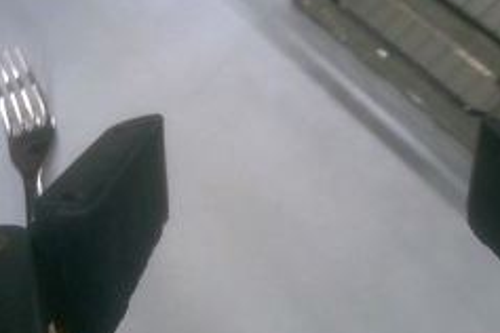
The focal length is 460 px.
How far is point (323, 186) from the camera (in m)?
0.205
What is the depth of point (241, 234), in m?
0.200
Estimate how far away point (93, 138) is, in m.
0.224
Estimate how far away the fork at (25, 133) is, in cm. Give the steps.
Real size: about 2.3 cm
Opposite edges: (8, 139), (53, 126)
Size in the image = sqrt((53 - 8)^2 + (139 - 126)^2) = 47 px
Depth = focal length * real size / size in the image = 460 * 2.3 / 47 = 22.5 cm
